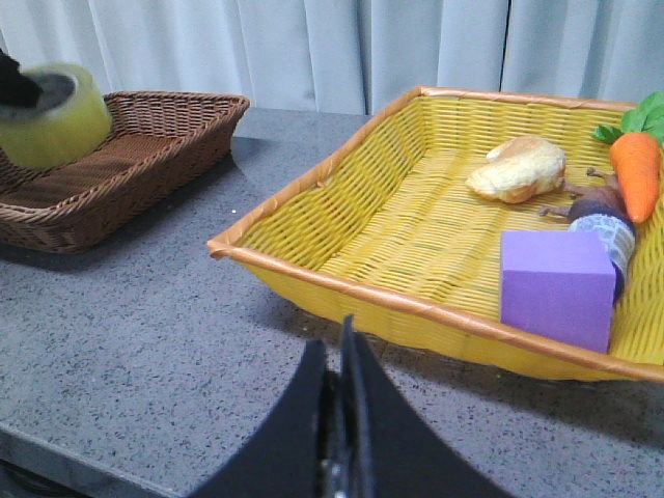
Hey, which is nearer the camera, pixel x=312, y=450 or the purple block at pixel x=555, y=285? pixel x=312, y=450
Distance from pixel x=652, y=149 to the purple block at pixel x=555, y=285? 24.5 cm
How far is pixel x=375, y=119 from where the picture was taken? 55.5 cm
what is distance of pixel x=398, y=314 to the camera 30.0 cm
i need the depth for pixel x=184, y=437 30.4 cm
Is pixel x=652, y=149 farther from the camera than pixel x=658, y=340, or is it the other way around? pixel x=652, y=149
